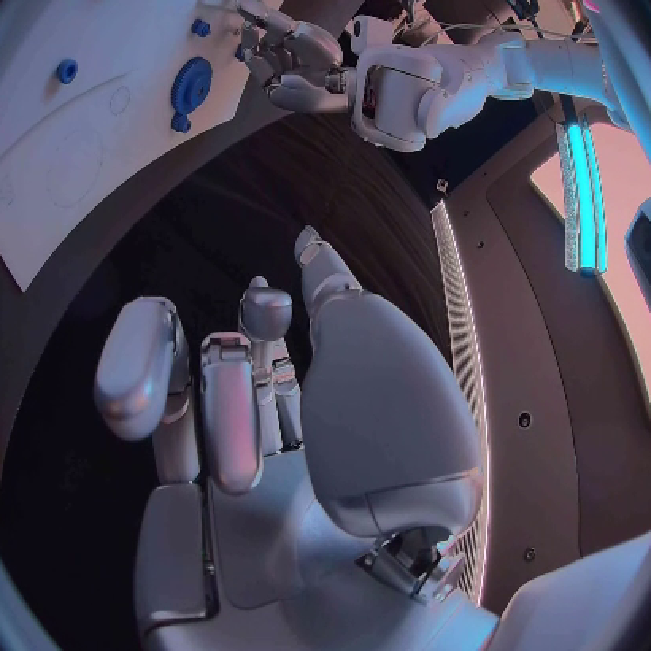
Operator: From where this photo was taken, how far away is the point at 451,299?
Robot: 183 cm.
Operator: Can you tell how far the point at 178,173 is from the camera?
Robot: 28 cm.
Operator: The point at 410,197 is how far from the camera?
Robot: 232 cm.
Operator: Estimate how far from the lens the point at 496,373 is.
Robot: 122 cm.
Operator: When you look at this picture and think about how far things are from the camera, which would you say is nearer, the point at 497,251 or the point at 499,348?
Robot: The point at 499,348.
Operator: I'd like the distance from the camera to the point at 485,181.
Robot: 196 cm.
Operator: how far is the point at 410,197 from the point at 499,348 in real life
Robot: 175 cm.
